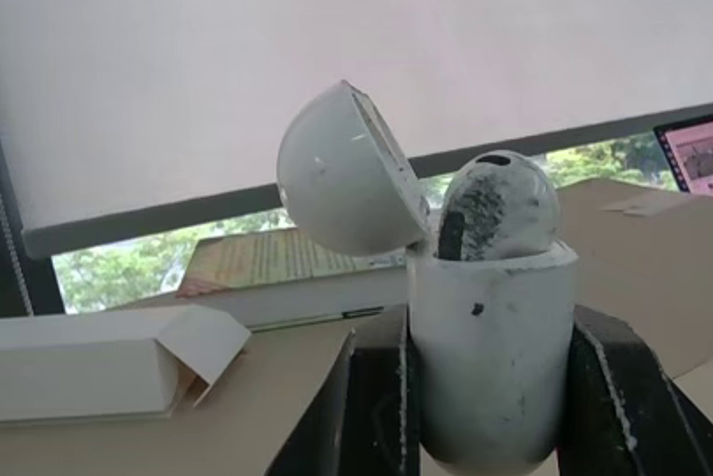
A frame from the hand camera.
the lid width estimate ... 16 millimetres
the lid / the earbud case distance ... 26 millimetres
